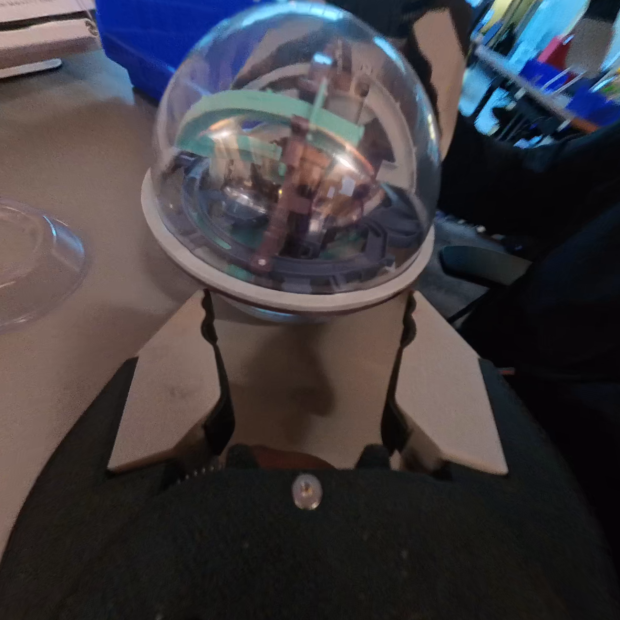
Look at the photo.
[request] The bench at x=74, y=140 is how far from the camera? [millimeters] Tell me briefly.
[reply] The bench at x=74, y=140 has a depth from the camera of 256 mm.
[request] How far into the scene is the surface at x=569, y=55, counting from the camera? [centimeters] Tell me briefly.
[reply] Relative to the camera, the surface at x=569, y=55 sits at a depth of 170.1 cm.
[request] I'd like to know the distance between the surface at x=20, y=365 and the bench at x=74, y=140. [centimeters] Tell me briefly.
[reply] The surface at x=20, y=365 and the bench at x=74, y=140 sit about 23.9 cm from each other.
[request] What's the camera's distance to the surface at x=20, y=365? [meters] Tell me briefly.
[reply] Measured from the camera, the surface at x=20, y=365 is 0.142 m away.
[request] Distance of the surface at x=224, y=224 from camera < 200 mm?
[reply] Yes
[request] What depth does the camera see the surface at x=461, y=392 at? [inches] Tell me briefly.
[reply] In camera coordinates, the surface at x=461, y=392 has a depth of 2.9 in.
